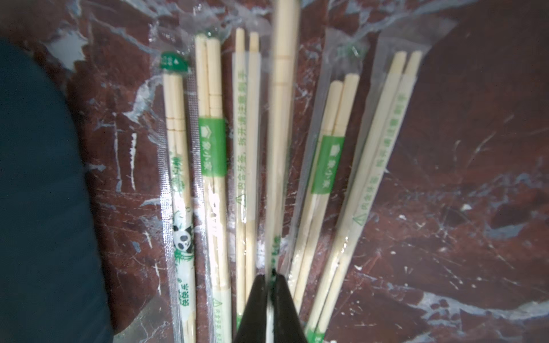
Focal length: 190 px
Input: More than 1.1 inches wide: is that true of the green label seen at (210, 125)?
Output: No
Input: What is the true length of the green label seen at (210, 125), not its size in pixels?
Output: About 1.0 inches
